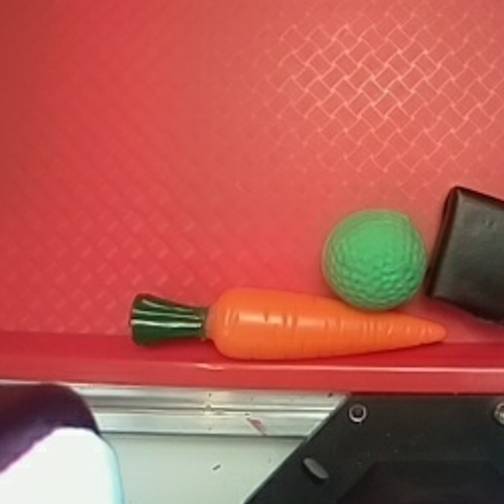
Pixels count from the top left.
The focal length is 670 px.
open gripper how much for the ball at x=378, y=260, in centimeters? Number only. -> 4.3
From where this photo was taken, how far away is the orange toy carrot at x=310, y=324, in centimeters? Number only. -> 26.7
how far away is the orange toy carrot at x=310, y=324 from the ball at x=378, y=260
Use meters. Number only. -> 0.038
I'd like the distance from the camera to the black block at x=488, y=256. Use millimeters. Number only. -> 271
